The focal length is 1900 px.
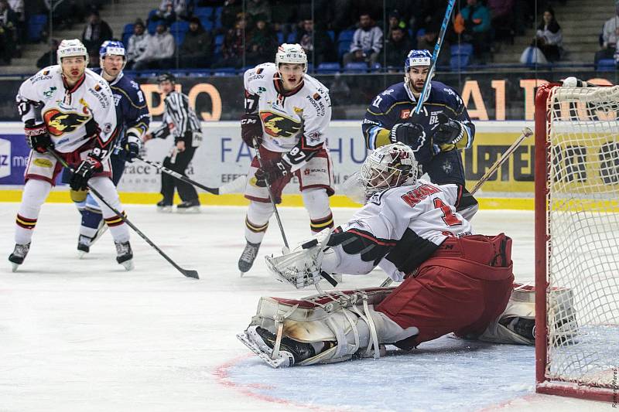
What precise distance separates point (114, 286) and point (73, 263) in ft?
5.87

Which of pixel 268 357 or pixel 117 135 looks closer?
pixel 268 357

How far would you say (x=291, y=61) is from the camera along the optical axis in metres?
9.90

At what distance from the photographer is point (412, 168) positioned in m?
6.39

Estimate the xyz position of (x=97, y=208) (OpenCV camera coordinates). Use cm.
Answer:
(-134, 1, 1192)

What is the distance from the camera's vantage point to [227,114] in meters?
18.1

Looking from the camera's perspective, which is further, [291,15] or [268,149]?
[291,15]

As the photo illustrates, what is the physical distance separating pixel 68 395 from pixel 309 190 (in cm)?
502

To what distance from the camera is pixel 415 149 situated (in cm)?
1007

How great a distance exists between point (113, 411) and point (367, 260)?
1342mm

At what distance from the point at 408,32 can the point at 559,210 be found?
11.9 m

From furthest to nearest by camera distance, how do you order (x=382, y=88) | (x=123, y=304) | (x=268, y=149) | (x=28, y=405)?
(x=382, y=88), (x=268, y=149), (x=123, y=304), (x=28, y=405)

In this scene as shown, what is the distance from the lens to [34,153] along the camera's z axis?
34.3ft

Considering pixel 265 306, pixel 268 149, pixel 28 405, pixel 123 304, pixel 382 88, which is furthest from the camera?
pixel 382 88

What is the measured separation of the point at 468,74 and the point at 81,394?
11.8 m

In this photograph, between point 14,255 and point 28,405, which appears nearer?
point 28,405

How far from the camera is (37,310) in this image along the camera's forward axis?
8266 millimetres

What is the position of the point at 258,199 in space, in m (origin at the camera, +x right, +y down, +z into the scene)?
(-0.28, -0.03, 10.42)

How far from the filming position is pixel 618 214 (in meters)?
7.52

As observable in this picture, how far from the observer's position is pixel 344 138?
17.3m

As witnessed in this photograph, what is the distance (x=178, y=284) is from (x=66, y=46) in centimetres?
149

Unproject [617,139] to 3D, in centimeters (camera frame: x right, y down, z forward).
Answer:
(126, -27, 778)

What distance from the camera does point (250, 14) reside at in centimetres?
1859
